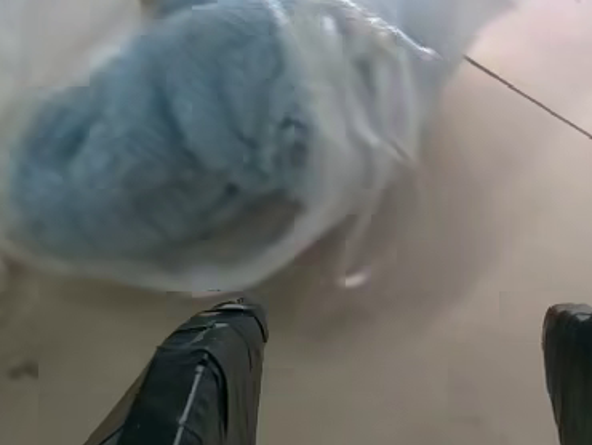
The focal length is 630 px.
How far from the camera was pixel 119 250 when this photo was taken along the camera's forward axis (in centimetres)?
16.9

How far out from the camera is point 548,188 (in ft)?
0.695

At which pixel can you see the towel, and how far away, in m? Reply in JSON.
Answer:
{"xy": [162, 136], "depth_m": 0.151}

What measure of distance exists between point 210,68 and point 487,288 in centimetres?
10.0

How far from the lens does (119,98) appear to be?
0.490ft

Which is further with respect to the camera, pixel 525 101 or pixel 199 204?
pixel 525 101

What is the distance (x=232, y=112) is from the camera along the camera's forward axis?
0.149 metres

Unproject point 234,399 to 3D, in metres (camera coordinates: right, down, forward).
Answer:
(-0.007, 0.021, 0.073)

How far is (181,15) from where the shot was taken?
148 mm

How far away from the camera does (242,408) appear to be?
0.077 m

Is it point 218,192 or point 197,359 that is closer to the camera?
point 197,359

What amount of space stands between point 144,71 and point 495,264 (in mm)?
114

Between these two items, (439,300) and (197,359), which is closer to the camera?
(197,359)

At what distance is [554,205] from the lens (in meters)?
0.206

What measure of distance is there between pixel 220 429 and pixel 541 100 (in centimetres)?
22.0

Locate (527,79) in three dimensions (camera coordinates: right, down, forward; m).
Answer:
(0.095, -0.059, 0.257)

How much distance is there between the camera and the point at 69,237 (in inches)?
6.38

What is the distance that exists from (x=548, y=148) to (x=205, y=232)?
132mm
